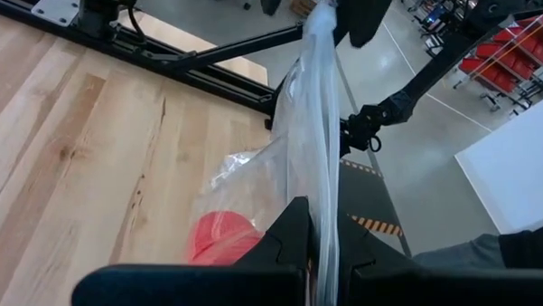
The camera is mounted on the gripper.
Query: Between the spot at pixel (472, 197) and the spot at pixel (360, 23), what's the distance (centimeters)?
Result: ~351.5 cm
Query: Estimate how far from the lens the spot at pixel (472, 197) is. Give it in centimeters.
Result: ~294.2 cm
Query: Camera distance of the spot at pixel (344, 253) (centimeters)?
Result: ~6.4 cm
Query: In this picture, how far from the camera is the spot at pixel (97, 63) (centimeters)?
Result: ~49.2 cm
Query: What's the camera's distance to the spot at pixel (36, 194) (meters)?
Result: ~0.335 m
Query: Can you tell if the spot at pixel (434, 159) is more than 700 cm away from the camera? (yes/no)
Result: no
